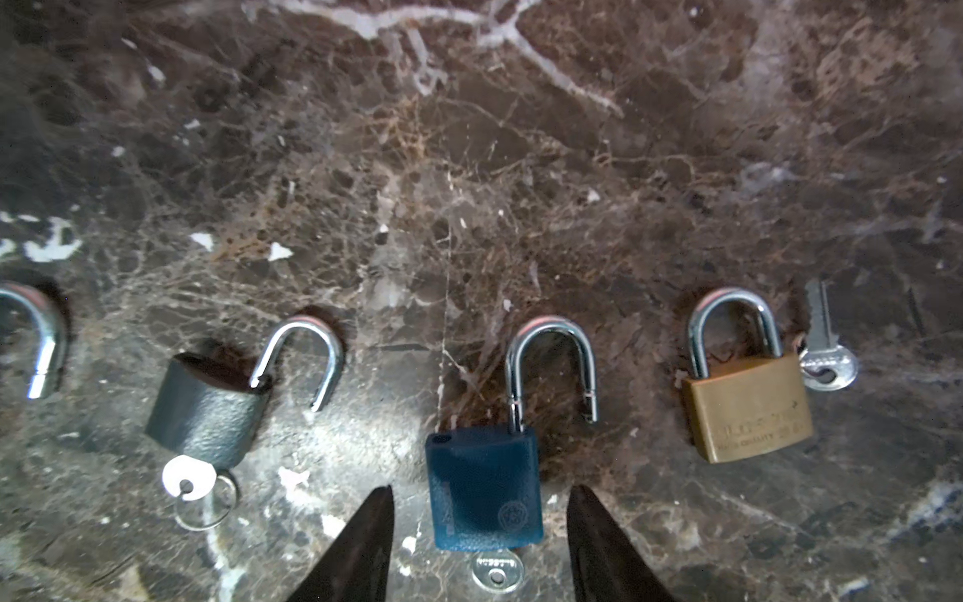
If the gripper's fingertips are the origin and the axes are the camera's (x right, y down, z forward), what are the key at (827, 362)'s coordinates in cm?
(11.9, -3.5, 1.9)
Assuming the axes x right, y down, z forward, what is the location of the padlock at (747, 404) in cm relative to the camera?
(8.7, 2.8, 10.9)
